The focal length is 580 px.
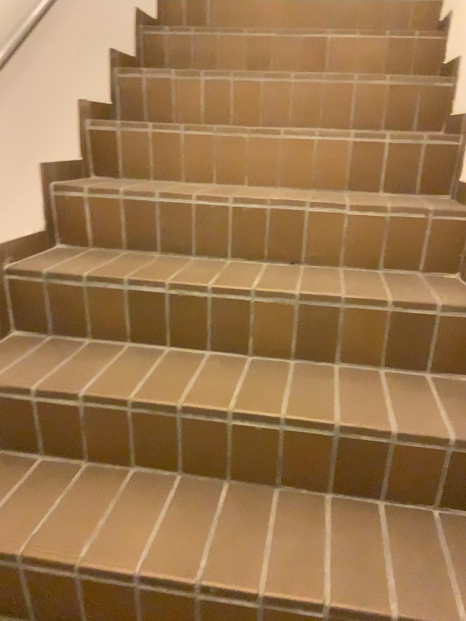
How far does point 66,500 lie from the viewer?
3.74ft

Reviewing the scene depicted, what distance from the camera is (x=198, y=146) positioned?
6.01 feet

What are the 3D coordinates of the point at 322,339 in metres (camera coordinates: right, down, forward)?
(0.21, 0.07, 1.38)

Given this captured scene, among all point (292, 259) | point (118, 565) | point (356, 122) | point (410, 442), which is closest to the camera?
point (118, 565)

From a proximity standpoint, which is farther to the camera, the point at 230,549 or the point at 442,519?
the point at 442,519

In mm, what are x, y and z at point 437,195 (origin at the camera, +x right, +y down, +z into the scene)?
(603, -340, 1703)

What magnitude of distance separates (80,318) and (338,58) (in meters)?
1.40

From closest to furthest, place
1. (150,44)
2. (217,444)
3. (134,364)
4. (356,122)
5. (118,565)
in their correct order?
(118,565)
(217,444)
(134,364)
(356,122)
(150,44)

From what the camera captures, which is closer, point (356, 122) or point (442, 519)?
point (442, 519)

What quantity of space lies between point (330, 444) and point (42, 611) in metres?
0.62

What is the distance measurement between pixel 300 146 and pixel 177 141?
15.5 inches

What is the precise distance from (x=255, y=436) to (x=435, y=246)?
0.75 m

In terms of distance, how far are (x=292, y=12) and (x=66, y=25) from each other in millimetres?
1113

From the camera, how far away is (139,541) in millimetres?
1035

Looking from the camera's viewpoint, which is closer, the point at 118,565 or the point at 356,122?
the point at 118,565

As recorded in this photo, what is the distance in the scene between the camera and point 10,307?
4.87ft

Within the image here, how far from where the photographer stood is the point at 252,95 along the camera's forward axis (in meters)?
2.03

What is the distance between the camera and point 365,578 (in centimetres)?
97

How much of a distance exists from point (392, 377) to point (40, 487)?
32.0 inches

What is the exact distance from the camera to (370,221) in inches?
60.9

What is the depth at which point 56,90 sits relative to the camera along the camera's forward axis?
1686 millimetres

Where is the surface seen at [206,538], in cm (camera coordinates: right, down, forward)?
(-5, 42, 105)

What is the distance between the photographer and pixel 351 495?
46.7 inches
